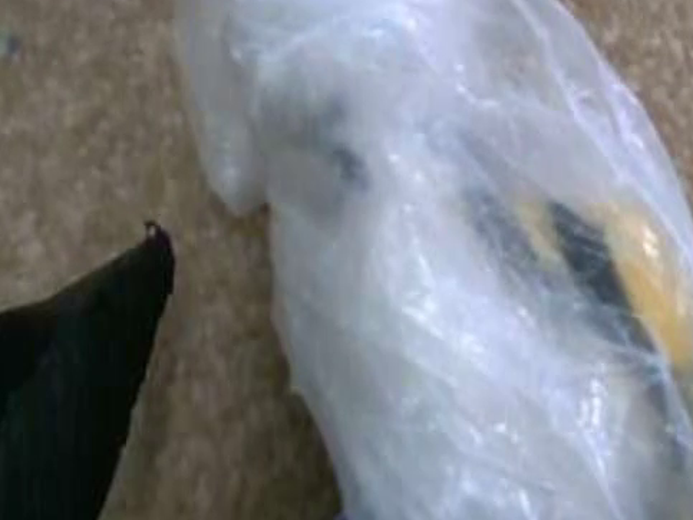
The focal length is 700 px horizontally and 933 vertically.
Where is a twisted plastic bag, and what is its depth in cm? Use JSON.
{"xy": [495, 312], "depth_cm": 6.9}
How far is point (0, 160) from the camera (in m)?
0.150
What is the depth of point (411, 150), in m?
0.077
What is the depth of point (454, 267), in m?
0.071
